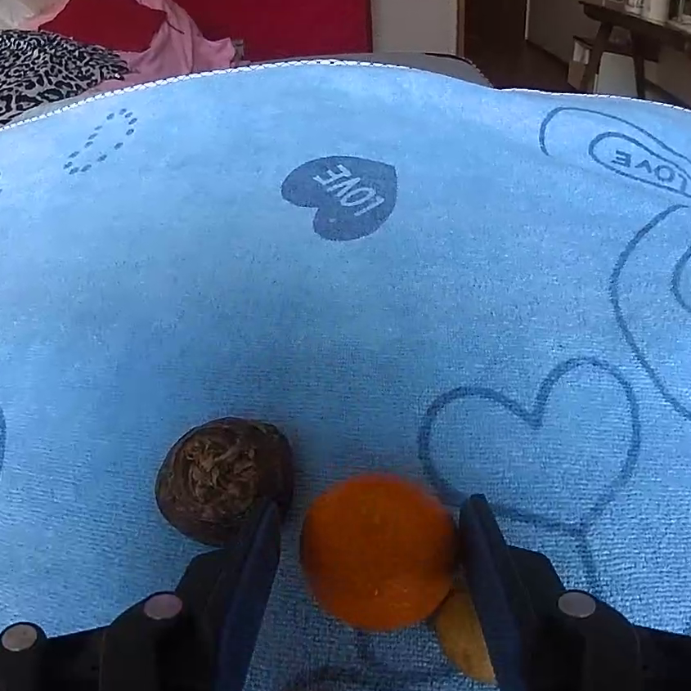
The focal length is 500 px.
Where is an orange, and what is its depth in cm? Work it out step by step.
Pixel: (374, 536)
Edge pixels: (300, 552), (455, 552)
Apparent size = 455 − 300 = 155 px
Actual size ≈ 3.6 cm
Distance from the camera = focal length × actual size / apparent size = 500 × 3.6 / 155 = 11.6 cm
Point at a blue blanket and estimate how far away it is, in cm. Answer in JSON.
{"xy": [602, 316], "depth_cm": 18.3}
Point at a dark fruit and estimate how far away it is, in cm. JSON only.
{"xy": [230, 463], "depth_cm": 13.2}
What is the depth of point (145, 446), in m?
0.157
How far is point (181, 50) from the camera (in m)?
1.523
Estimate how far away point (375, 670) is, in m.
0.113
